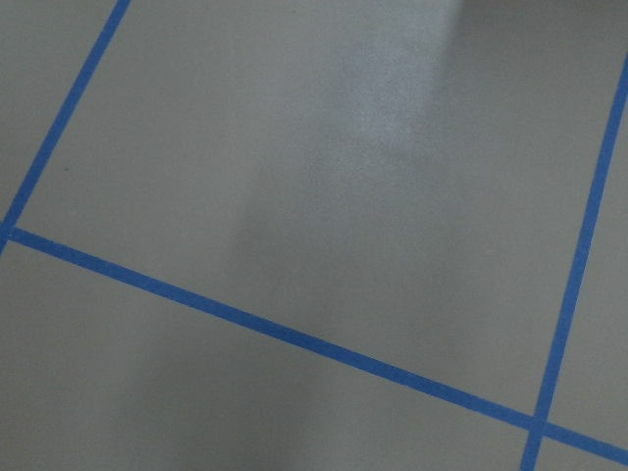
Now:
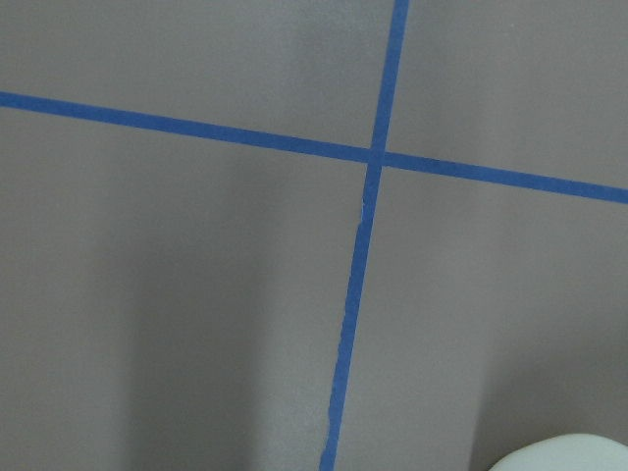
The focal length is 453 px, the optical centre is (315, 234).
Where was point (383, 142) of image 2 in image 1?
[546, 412]
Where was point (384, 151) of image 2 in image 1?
[546, 421]
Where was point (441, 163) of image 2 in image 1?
[599, 443]
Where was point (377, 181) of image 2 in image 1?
[536, 450]
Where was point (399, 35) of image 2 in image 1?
[570, 312]
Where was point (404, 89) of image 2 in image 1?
[571, 364]
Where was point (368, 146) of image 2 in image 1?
[531, 413]
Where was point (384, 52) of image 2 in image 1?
[555, 325]
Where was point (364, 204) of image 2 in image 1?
out of view
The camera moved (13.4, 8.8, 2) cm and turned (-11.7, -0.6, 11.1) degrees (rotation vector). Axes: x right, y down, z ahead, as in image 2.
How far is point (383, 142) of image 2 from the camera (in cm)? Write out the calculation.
Same point in image 1: (546, 412)
Lens distortion: small
With the camera's turn undone = (546, 412) rotated by (11.7, 0.6, -11.1) degrees = (561, 268)
Disparity in x = 561 − 383 = 178 px
Pixels from centre = 561 − 315 = 246 px
Depth = (focal length × move right − pixels from centre × move ahead) ÷ disparity = (453 × 13.4 − 246 × 2) ÷ 178 = (6070.2 − 492) ÷ 178 = 5578.2 ÷ 178 = 31.3 cm
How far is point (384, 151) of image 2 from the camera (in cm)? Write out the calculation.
Same point in image 1: (546, 421)
Lens distortion: small
With the camera's turn undone = (546, 421) rotated by (11.7, 0.6, -11.1) degrees = (562, 276)
Disparity in x = 562 − 384 = 178 px
Pixels from centre = 562 − 315 = 247 px
Depth = (focal length × move right − pixels from centre × move ahead) ÷ disparity = (453 × 13.4 − 247 × 2) ÷ 178 = (6070.2 − 494) ÷ 178 = 5576.2 ÷ 178 = 31.3 cm
